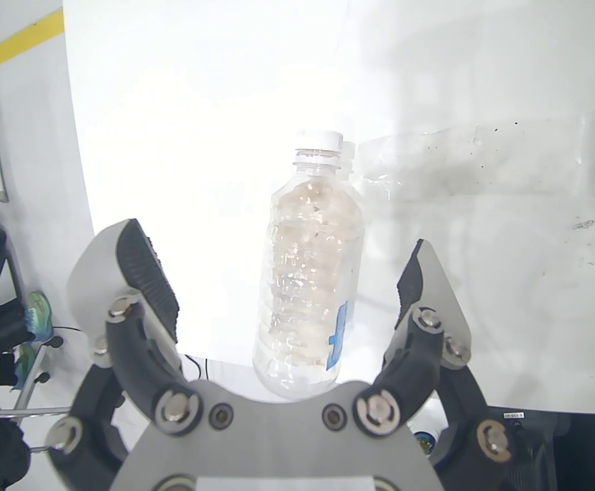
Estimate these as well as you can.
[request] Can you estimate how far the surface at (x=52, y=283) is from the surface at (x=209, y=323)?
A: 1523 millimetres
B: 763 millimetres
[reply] A
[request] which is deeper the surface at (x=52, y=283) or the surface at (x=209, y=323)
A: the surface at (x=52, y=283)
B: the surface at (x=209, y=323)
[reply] A
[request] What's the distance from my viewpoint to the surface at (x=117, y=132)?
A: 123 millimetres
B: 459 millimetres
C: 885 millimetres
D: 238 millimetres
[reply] D
